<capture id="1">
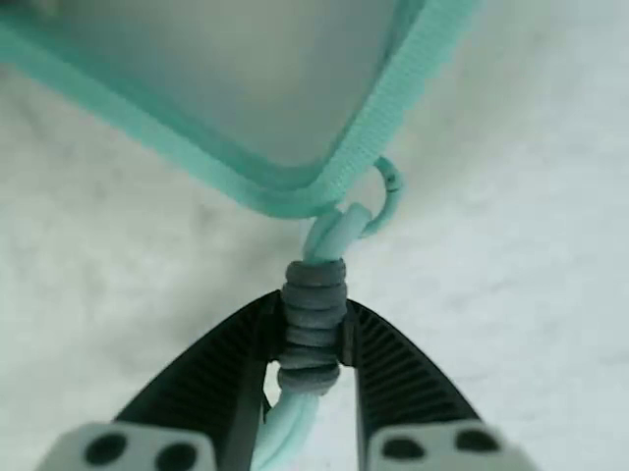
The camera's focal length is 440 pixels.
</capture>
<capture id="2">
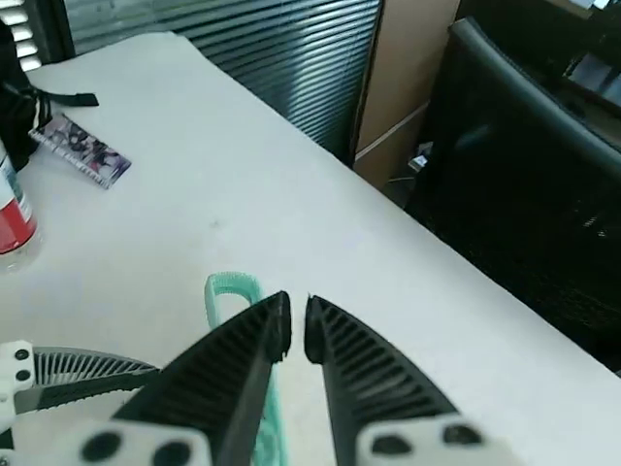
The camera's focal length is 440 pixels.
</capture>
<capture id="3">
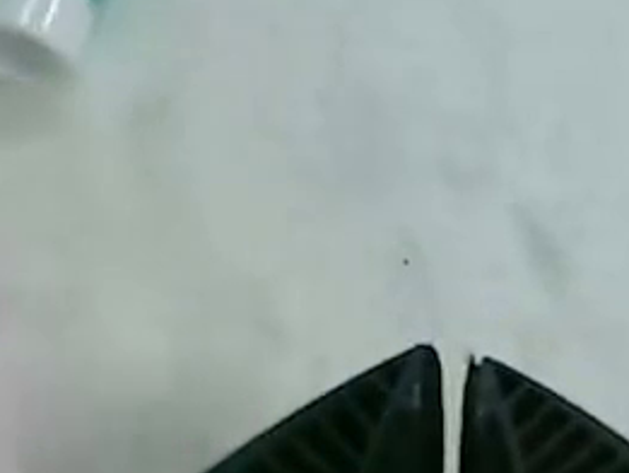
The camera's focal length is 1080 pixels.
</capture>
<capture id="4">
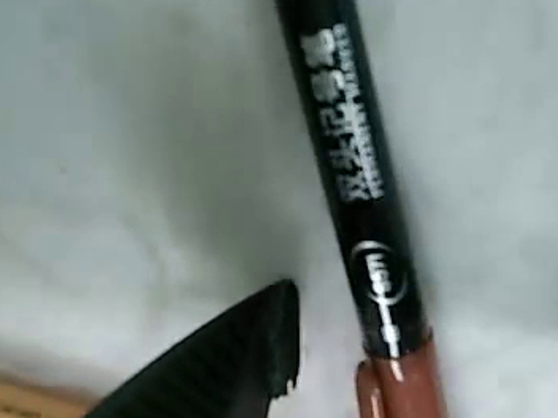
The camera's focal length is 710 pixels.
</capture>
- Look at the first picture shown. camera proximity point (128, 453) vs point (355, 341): point (128, 453)
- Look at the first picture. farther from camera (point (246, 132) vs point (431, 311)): point (431, 311)
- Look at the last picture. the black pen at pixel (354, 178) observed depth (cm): 12.6
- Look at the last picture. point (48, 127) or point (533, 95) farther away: point (48, 127)
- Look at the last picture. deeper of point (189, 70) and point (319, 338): point (319, 338)
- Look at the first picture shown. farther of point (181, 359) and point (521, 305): point (521, 305)
